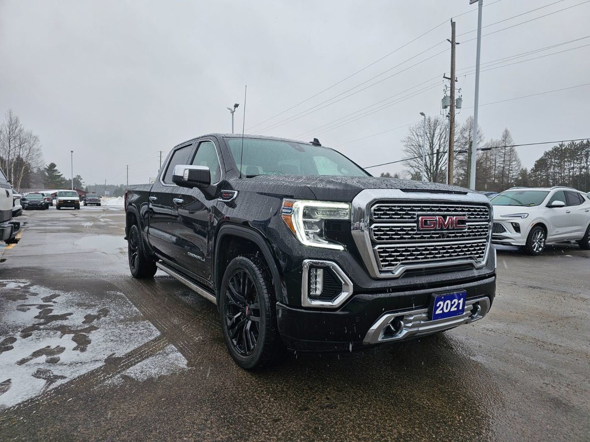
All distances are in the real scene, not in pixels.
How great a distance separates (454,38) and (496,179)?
50471 millimetres

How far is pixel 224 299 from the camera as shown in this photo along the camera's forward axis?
10.2 ft

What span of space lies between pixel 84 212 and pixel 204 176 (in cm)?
2886

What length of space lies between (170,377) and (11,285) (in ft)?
12.8

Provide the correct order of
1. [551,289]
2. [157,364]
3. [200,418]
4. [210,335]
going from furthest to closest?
[551,289] → [210,335] → [157,364] → [200,418]

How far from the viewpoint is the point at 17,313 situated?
4.08 meters

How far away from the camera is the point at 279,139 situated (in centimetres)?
419

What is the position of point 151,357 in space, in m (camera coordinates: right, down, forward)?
(-1.10, 1.05, 3.06)

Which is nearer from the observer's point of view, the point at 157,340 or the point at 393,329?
the point at 393,329

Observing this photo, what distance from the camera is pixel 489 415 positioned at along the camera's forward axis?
92.4 inches

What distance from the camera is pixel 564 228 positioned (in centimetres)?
1018

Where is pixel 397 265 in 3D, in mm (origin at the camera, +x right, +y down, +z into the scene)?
(627, 274, 2445)

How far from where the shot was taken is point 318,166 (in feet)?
12.9

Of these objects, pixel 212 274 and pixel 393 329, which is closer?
pixel 393 329

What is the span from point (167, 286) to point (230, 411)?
11.3 feet

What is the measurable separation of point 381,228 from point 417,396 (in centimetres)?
112

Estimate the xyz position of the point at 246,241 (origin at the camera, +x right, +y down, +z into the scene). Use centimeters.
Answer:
(-35, 15, 288)

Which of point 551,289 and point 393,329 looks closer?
point 393,329

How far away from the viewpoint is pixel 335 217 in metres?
2.38

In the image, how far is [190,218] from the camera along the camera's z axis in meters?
3.77

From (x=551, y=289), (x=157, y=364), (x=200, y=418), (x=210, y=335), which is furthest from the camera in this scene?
(x=551, y=289)

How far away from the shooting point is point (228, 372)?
111 inches

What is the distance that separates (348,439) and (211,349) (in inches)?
59.6
